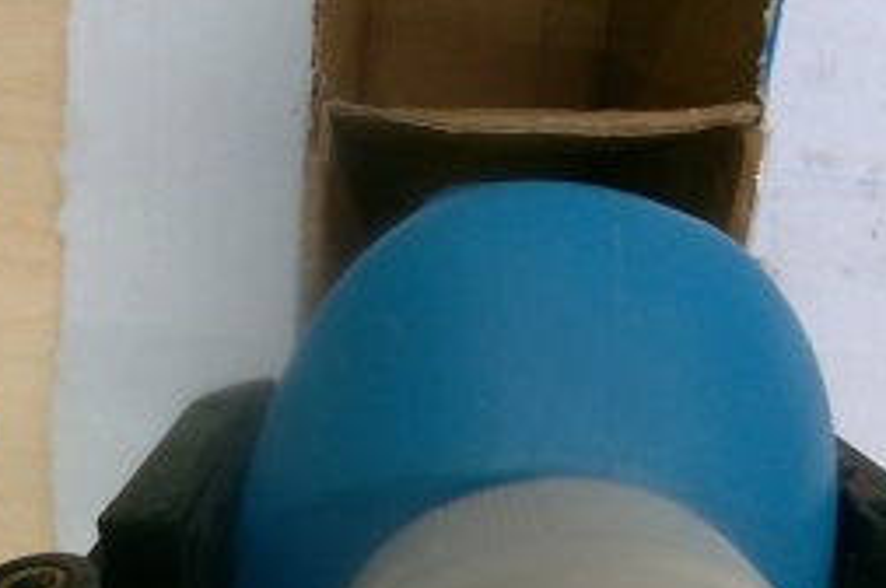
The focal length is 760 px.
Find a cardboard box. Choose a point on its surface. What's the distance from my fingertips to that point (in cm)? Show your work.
Where the fingertips would meet: at (474, 436), depth ≈ 11.4 cm
Cardboard box: at (509, 71), depth ≈ 31.3 cm
Forward = object depth − fingertip depth = 31.3 − 11.4 = 19.9 cm
Right of the fingertips ≈ 3.1 cm
Down from the fingertips ≈ -13.7 cm
Distance = √(forward² + right² + down²) = √(19.9² + 3.1² + (-13.7)²) = 24.4 cm
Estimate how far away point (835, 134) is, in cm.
32.2
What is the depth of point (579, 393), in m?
0.069
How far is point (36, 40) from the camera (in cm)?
33.4
